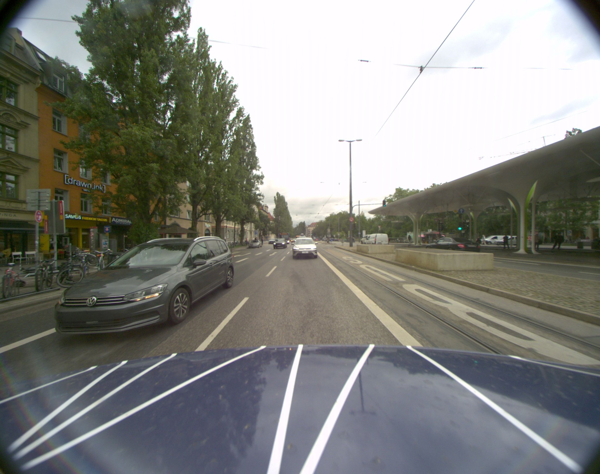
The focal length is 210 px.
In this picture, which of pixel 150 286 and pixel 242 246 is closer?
pixel 150 286

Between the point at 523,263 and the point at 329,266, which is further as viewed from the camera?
the point at 523,263

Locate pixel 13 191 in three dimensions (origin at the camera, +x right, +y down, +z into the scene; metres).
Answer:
(-21.20, -3.50, 15.52)

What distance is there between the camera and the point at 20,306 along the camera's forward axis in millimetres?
5705

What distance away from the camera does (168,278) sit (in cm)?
394

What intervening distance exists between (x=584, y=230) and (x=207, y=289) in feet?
255

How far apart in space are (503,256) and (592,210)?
43363 mm

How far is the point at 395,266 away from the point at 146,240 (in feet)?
62.1

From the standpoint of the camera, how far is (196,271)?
453 cm

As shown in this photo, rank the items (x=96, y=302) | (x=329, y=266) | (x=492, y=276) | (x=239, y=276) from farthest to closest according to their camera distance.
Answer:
1. (x=329, y=266)
2. (x=239, y=276)
3. (x=492, y=276)
4. (x=96, y=302)

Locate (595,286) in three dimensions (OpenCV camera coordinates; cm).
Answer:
(786, 126, 561)

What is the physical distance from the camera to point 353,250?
71.2 ft

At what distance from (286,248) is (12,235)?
24.5 m

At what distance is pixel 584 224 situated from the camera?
39891 mm

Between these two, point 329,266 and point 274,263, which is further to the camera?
point 274,263

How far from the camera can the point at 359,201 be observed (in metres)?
59.9

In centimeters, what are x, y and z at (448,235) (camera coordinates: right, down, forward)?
(2154, -54, 3073)

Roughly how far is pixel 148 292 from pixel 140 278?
69 centimetres

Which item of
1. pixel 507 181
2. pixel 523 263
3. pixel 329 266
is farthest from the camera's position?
pixel 507 181

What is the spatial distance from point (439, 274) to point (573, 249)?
84.3ft

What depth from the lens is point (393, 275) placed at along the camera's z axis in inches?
332

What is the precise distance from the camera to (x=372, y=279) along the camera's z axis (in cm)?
773

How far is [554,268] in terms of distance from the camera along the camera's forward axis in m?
9.84
